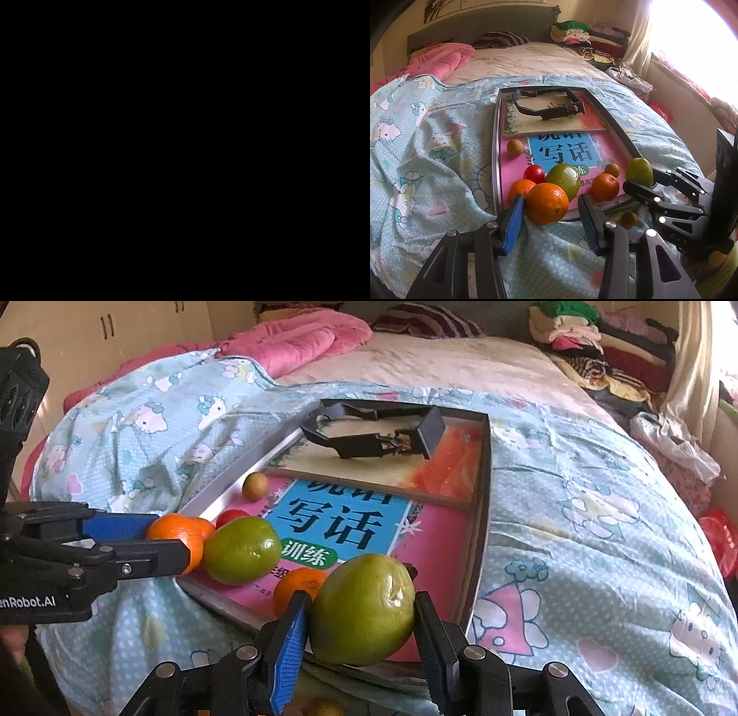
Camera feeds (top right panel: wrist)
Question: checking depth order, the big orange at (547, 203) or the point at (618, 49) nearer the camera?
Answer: big orange at (547, 203)

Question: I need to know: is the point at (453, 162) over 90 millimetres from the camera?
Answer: Yep

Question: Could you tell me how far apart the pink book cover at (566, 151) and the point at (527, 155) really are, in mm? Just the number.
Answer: 62

